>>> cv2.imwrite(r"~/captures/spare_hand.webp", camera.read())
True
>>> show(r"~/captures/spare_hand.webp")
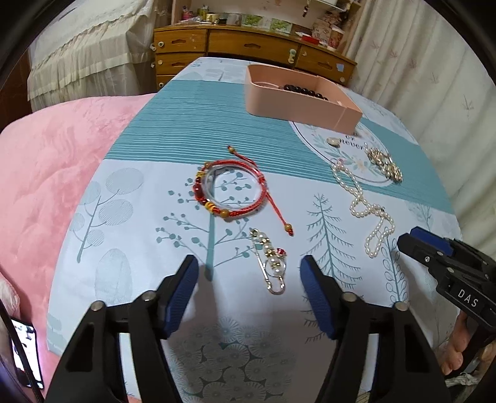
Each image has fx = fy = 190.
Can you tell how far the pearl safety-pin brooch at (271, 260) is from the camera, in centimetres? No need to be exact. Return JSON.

{"answer_cm": 14}

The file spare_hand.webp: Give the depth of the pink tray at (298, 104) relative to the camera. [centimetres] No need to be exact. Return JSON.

{"answer_cm": 22}

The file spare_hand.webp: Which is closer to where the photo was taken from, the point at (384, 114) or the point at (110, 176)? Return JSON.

{"answer": "point at (110, 176)"}

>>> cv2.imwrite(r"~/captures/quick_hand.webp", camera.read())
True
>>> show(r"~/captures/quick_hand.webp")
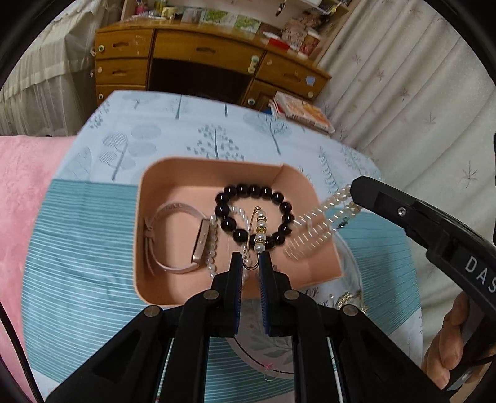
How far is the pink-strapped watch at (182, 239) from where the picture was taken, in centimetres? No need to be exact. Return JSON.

{"answer_cm": 17}

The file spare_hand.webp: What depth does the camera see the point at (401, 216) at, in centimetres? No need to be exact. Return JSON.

{"answer_cm": 19}

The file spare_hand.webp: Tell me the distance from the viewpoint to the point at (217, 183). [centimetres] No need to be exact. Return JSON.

{"answer_cm": 17}

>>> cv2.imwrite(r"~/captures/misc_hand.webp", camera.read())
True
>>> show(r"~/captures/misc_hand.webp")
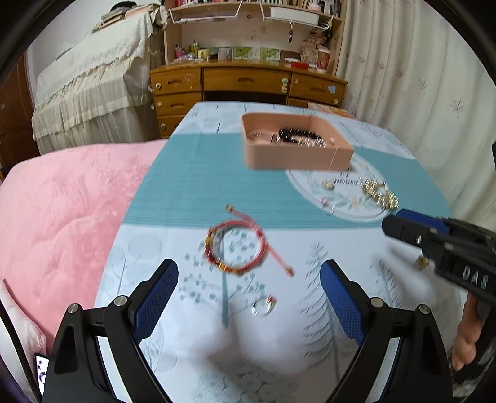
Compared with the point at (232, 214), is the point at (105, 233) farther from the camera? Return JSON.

{"answer": true}

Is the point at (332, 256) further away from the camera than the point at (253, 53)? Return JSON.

{"answer": false}

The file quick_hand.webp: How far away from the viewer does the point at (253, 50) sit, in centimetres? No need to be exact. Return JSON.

{"answer_cm": 61}

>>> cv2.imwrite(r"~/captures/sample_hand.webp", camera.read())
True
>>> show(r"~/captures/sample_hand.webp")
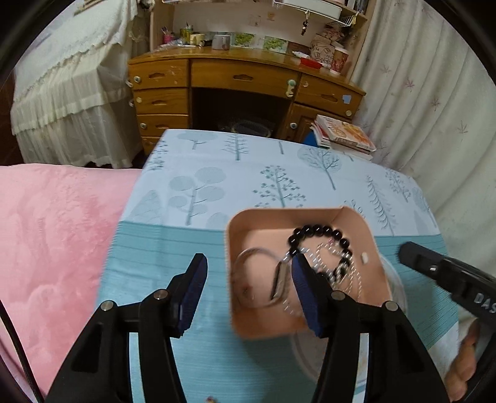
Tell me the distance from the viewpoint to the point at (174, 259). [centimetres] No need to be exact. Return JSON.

{"answer_cm": 20}

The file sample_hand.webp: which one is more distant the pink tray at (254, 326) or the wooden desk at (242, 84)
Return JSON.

{"answer": "wooden desk"}

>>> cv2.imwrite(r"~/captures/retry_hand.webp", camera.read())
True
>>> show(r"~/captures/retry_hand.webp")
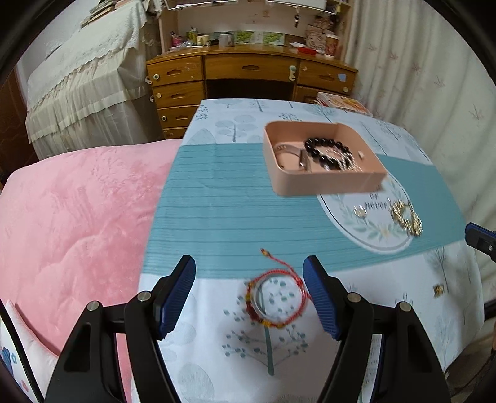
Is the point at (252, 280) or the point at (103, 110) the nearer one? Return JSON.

{"answer": "point at (252, 280)"}

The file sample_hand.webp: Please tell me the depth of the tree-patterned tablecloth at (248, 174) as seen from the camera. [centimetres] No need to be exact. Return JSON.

{"answer_cm": 29}

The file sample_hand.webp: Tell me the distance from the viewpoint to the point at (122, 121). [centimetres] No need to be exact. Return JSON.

{"answer_cm": 86}

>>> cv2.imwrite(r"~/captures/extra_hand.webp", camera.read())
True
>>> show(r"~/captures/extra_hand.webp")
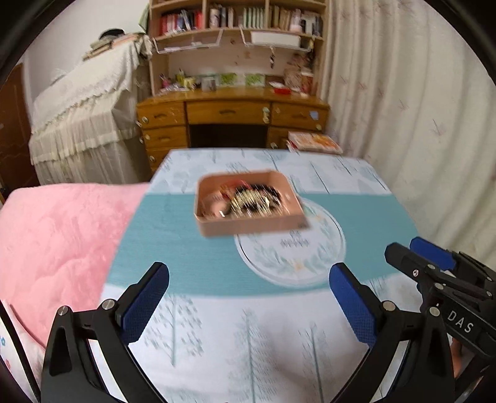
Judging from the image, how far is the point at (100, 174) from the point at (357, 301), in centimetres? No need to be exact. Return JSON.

{"answer_cm": 164}

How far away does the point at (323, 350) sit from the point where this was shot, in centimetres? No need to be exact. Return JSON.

{"answer_cm": 19}

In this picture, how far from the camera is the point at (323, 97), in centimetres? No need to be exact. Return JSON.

{"answer_cm": 102}

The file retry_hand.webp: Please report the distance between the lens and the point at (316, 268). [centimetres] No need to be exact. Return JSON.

{"answer_cm": 10}

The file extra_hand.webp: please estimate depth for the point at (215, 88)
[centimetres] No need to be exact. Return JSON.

{"answer_cm": 106}

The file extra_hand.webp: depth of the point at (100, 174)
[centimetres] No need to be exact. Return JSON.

{"answer_cm": 115}

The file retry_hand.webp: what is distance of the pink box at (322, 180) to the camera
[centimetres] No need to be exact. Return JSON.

{"answer_cm": 23}

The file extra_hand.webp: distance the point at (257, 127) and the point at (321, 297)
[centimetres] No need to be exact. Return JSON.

{"answer_cm": 117}

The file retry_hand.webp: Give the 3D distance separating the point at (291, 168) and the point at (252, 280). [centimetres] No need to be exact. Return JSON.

{"answer_cm": 18}

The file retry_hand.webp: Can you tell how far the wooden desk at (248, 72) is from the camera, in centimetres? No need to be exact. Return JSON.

{"answer_cm": 81}

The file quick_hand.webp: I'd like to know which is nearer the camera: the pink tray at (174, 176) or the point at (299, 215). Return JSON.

{"answer": "pink tray at (174, 176)"}

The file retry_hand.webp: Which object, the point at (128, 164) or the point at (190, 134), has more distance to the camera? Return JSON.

{"answer": "point at (128, 164)"}

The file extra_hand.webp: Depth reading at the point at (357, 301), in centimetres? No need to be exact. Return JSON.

{"answer_cm": 7}

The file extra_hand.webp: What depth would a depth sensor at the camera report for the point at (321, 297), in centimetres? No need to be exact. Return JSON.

{"answer_cm": 25}

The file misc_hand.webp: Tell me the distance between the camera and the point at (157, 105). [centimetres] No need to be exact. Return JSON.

{"answer_cm": 100}

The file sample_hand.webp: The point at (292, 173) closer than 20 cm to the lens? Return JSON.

{"answer": false}

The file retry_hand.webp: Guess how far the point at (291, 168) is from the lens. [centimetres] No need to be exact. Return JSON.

{"answer_cm": 28}

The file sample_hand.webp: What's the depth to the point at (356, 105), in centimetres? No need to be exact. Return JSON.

{"answer_cm": 74}

